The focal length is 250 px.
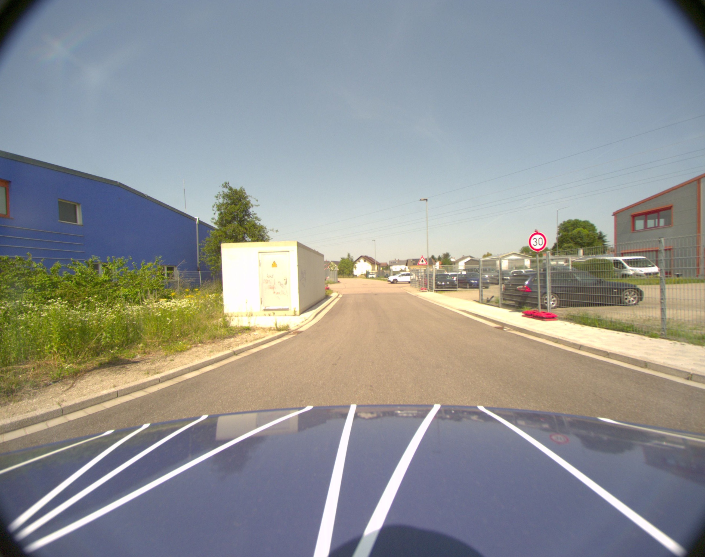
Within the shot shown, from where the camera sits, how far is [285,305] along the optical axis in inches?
377

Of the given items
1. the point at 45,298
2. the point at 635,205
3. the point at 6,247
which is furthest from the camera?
the point at 635,205

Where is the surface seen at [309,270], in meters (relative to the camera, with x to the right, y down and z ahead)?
(-2.10, -0.51, 11.72)

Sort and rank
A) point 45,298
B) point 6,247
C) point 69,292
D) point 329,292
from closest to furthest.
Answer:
point 45,298 → point 69,292 → point 6,247 → point 329,292

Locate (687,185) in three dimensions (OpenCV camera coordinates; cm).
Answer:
(2475, -706, 1837)

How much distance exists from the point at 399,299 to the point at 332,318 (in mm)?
7204

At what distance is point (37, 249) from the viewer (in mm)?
11722

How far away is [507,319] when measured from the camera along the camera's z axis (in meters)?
8.41

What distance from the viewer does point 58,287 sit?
8.82 meters

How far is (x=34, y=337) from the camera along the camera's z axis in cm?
451

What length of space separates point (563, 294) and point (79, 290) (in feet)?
52.8

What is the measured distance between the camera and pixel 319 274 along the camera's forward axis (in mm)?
14239

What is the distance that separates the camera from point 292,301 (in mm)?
9557

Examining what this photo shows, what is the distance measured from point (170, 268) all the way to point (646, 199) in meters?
39.9

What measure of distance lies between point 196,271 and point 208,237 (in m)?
3.92

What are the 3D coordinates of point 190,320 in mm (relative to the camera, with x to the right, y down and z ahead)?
(-4663, 1110, 7052)

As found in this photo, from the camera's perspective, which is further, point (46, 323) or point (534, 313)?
point (534, 313)

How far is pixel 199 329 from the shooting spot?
6947 mm

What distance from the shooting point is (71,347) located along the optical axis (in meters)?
4.66

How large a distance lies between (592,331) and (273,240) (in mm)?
22348

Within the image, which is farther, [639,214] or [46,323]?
[639,214]

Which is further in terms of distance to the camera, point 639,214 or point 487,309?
point 639,214

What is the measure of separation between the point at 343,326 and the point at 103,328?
20.2 ft
